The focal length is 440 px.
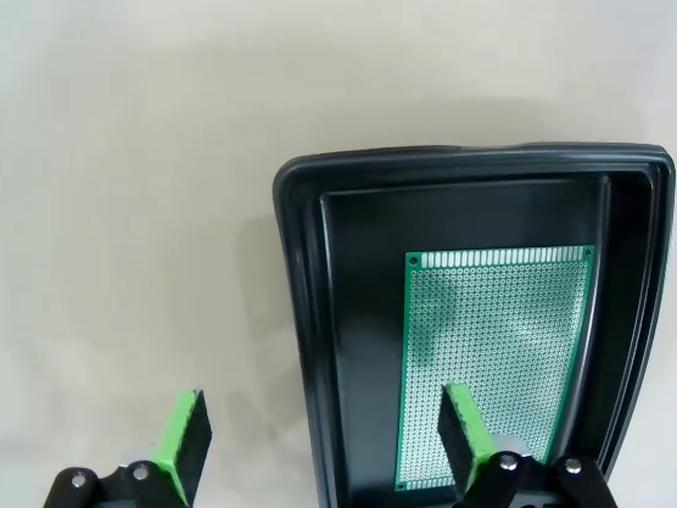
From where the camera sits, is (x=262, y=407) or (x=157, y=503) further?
(x=262, y=407)

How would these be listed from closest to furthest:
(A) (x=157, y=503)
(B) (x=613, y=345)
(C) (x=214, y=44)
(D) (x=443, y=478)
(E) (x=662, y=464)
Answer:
(A) (x=157, y=503), (C) (x=214, y=44), (B) (x=613, y=345), (D) (x=443, y=478), (E) (x=662, y=464)

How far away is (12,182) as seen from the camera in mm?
140

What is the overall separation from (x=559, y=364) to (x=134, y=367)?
7.25 inches

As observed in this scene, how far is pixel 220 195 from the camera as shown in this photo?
0.148 metres

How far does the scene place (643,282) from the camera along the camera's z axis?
0.457 ft

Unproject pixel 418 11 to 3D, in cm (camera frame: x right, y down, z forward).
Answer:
(2.8, -8.3, 13.3)

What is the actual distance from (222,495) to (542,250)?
0.607ft

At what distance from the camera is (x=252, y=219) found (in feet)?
0.497

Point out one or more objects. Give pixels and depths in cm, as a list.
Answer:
- green circuit board [497,351]: 17.1 cm

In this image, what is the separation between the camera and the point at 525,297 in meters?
0.164

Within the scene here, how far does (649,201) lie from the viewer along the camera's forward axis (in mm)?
131

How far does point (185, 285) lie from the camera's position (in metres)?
0.157

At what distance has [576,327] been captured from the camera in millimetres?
170

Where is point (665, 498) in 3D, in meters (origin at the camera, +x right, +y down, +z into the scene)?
(0.250, 0.183, 0.227)

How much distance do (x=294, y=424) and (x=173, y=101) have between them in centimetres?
13.7

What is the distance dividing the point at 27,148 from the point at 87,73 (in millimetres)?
39

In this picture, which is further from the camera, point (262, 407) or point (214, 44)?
point (262, 407)
